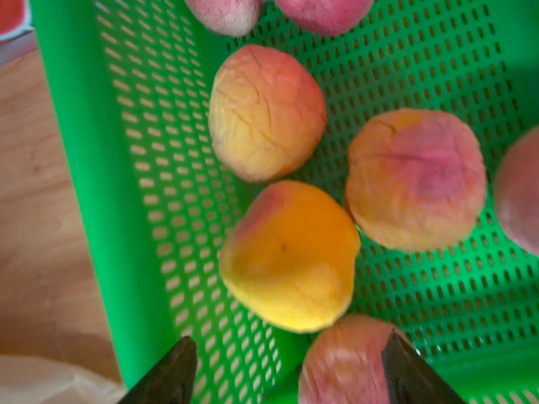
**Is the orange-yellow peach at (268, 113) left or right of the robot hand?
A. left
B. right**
A

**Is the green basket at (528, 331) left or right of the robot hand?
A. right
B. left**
A

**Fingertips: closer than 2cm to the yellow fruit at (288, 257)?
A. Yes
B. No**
B

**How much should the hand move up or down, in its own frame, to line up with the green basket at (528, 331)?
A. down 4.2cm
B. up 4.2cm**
A

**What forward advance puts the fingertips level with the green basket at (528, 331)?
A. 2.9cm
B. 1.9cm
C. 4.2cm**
C

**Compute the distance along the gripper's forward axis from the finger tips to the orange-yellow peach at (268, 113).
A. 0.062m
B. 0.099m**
A

